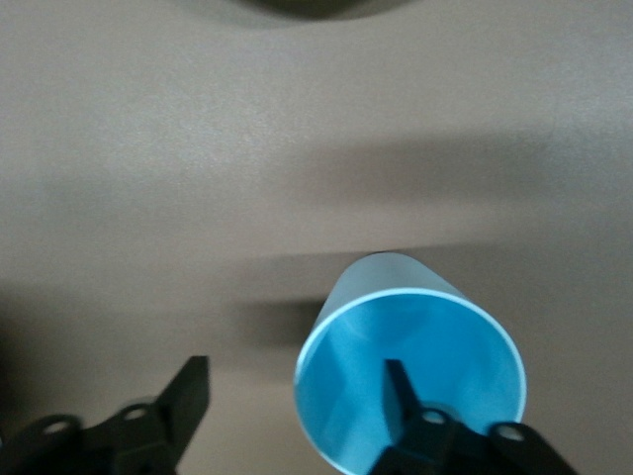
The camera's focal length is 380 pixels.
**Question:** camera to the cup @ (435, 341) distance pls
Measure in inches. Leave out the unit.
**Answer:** 7.7

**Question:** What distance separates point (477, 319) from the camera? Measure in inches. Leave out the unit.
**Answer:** 5.9

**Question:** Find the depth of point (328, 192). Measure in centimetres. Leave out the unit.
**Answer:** 19.6

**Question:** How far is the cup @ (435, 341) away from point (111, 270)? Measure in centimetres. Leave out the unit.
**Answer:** 18.1

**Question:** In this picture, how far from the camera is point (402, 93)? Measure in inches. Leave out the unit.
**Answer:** 7.2

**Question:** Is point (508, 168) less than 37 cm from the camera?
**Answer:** Yes.

